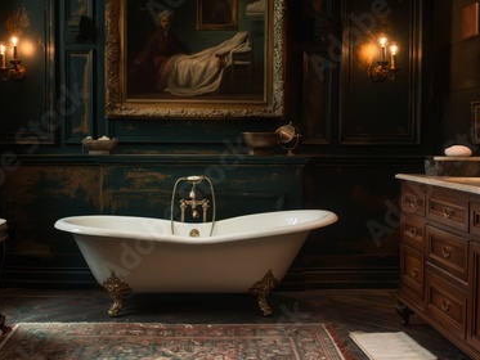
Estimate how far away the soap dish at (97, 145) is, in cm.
380.7
